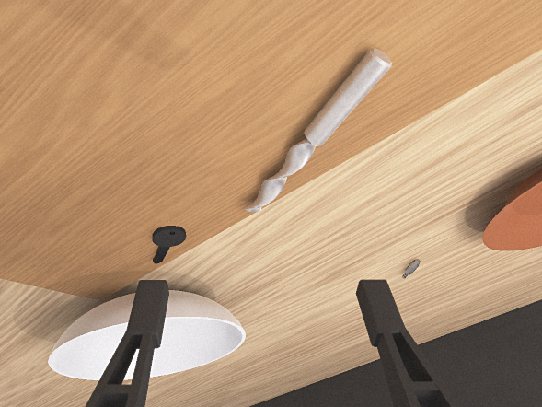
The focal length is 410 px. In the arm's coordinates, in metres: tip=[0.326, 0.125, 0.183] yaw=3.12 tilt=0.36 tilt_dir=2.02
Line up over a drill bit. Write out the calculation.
Drill bit: at (326, 122)
Spot straight below the gripper: (222, 103)
Error right in the image ~ 0.050 m
Error up in the image ~ -0.010 m
Image right, in the arm's axes = (cos(yaw), sin(yaw)) = (cos(3.12), sin(3.12)) = (-1.000, 0.022)
Image up, in the arm's axes = (-sin(yaw), cos(yaw)) = (-0.022, -1.000)
Move = error right * image right + error up * image up = 0.050 * (-1.000, 0.022) + (-0.010) * (-0.022, -1.000) = (-0.050, 0.011) m
Goal = tip + move = (0.326, 0.125) + (-0.050, 0.011) = (0.276, 0.136) m
Length of the move = sqrt((-0.050)**2 + 0.011**2) = 0.051 m
Lined up to begin with (within 0.02 m)? 0.051 >= 0.02, so no
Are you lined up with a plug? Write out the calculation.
Plug: at (411, 268)
Spot straight below the gripper: (222, 103)
Error right in the image ~ 0.180 m
Error up in the image ~ -0.230 m
Image right, in the arm's axes = (cos(yaw), sin(yaw)) = (cos(3.12), sin(3.12)) = (-1.000, 0.022)
Image up, in the arm's axes = (-sin(yaw), cos(yaw)) = (-0.022, -1.000)
Move = error right * image right + error up * image up = 0.180 * (-1.000, 0.022) + (-0.230) * (-0.022, -1.000) = (-0.175, 0.234) m
Goal = tip + move = (0.326, 0.125) + (-0.175, 0.234) = (0.151, 0.359) m
Length of the move = sqrt((-0.175)**2 + 0.234**2) = 0.292 m
Lined up (within 0.02 m)? 0.292 >= 0.02, so no
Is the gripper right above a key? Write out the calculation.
Key: at (167, 240)
Spot straight below the gripper: (222, 103)
Error right in the image ~ -0.041 m
Error up in the image ~ -0.113 m
Image right, in the arm's axes = (cos(yaw), sin(yaw)) = (cos(3.12), sin(3.12)) = (-1.000, 0.022)
Image up, in the arm's axes = (-sin(yaw), cos(yaw)) = (-0.022, -1.000)
Move = error right * image right + error up * image up = -0.041 * (-1.000, 0.022) + (-0.113) * (-0.022, -1.000) = (0.043, 0.112) m
Goal = tip + move = (0.326, 0.125) + (0.043, 0.112) = (0.369, 0.237) m
Length of the move = sqrt(0.043**2 + 0.112**2) = 0.120 m
Lined up (within 0.02 m)? 0.120 >= 0.02, so no
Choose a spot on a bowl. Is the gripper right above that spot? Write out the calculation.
Bowl: at (177, 342)
Spot straight below the gripper: (222, 103)
Error right in the image ~ -0.056 m
Error up in the image ~ -0.290 m
Image right, in the arm's axes = (cos(yaw), sin(yaw)) = (cos(3.12), sin(3.12)) = (-1.000, 0.022)
Image up, in the arm's axes = (-sin(yaw), cos(yaw)) = (-0.022, -1.000)
Move = error right * image right + error up * image up = -0.056 * (-1.000, 0.022) + (-0.290) * (-0.022, -1.000) = (0.062, 0.289) m
Goal = tip + move = (0.326, 0.125) + (0.062, 0.289) = (0.388, 0.414) m
Length of the move = sqrt(0.062**2 + 0.289**2) = 0.296 m
Lined up (within 0.02 m)? 0.296 >= 0.02, so no
